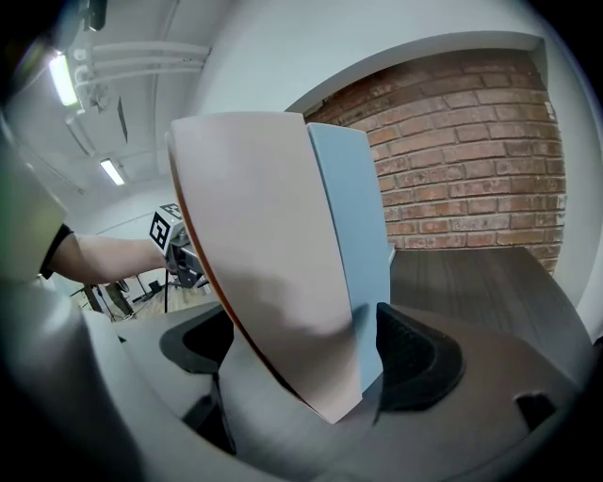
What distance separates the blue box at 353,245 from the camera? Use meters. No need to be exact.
Approx. 0.08 meters
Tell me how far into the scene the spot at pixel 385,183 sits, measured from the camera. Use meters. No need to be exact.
Approx. 0.47 meters
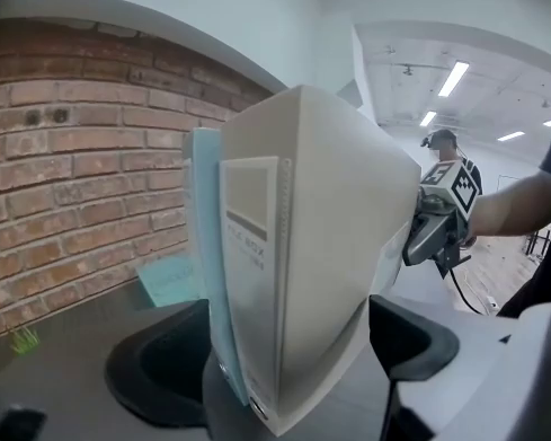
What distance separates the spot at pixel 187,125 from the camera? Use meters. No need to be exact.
Approx. 0.47 meters
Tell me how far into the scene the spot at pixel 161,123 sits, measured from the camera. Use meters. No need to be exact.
Approx. 0.40 meters
